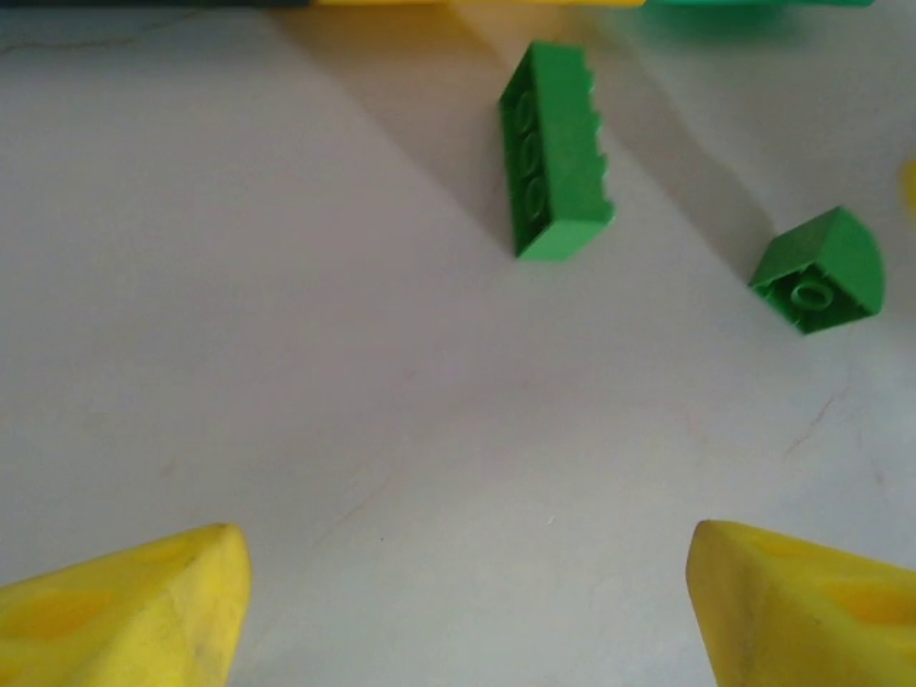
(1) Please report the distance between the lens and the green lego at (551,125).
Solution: 0.172 m
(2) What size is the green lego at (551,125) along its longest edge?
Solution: 0.069 m
